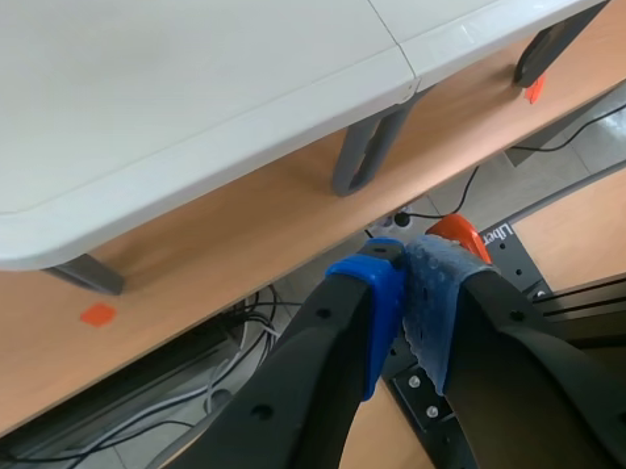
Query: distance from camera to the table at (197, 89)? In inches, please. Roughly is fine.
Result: Roughly 11 in
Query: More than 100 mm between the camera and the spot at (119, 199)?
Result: Yes
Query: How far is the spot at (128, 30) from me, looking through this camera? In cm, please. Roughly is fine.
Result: Roughly 29 cm
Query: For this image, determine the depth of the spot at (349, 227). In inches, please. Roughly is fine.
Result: Roughly 20 in
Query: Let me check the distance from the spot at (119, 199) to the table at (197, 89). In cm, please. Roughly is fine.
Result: Roughly 7 cm
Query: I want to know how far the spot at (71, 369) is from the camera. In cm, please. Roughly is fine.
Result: Roughly 46 cm
